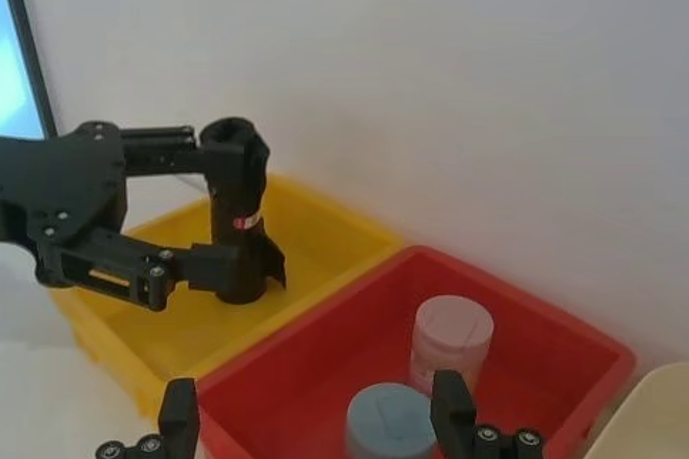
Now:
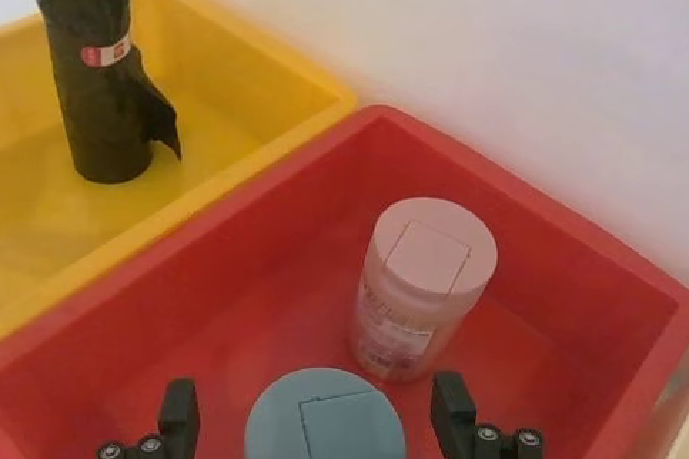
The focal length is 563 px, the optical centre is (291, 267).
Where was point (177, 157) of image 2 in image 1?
[282, 286]
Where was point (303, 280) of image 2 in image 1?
[372, 360]
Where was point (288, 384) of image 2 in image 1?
[370, 388]
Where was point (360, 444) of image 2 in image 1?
[412, 417]
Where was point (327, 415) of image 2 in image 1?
[393, 403]
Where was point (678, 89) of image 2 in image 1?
[590, 224]
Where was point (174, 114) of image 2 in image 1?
[283, 258]
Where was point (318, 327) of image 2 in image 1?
hidden
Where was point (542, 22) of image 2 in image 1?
[508, 191]
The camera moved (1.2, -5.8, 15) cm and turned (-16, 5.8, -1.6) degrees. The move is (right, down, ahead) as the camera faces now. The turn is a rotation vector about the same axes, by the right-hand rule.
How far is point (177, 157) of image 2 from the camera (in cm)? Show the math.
In image 1: (282, 286)
Lens distortion: small
Corrected for the turn = (282, 286) rotated by (16, -5.8, 1.6) degrees = (225, 124)
Parallax in x = 225 - 177 = 48 px
Pixels from centre = 225 - 291 = -66 px
Depth = (focal length × move right - pixels from centre × move ahead) / parallax = (563 × 1.2 - (-66) × 15) / 48 = (675.6 - (-990)) / 48 = 1665.6 / 48 = 34.7 cm
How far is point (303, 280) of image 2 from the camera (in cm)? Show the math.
In image 1: (372, 360)
Lens distortion: small
Corrected for the turn = (372, 360) rotated by (16, -5.8, 1.6) degrees = (313, 203)
Parallax in y = 203 - 280 = -77 px
Pixels from centre = 203 - 267 = -64 px
Depth = (focal length × move down - pixels from centre × move ahead) / parallax = (563 × (-5.8) - (-64) × 15) / (-77) = (-3265.4 - (-960)) / (-77) = -2305.4 / (-77) = 29.9 cm
